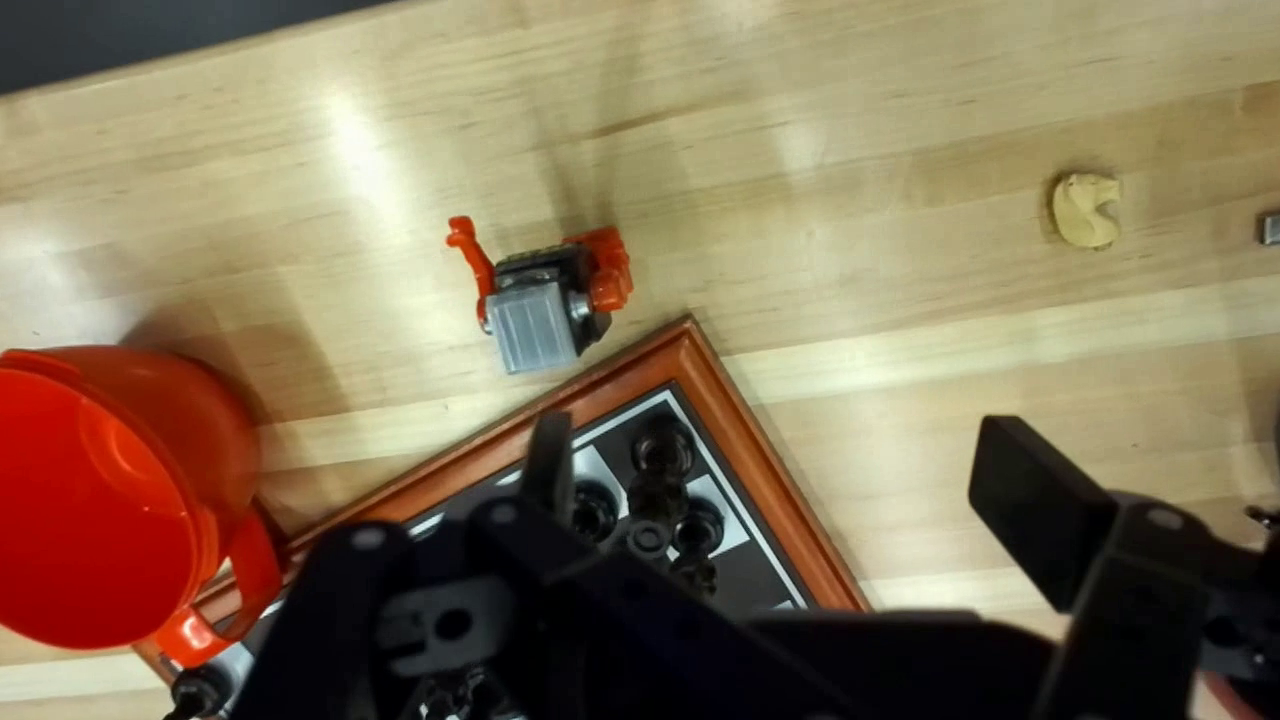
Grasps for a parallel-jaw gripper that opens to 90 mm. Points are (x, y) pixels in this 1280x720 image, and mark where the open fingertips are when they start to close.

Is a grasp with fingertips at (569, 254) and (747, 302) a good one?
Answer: No

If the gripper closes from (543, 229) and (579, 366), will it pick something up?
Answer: Yes

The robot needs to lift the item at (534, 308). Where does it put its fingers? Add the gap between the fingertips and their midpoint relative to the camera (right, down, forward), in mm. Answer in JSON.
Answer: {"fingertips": [[539, 206], [579, 385]], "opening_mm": 69, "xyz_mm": [-30, -22, 273]}

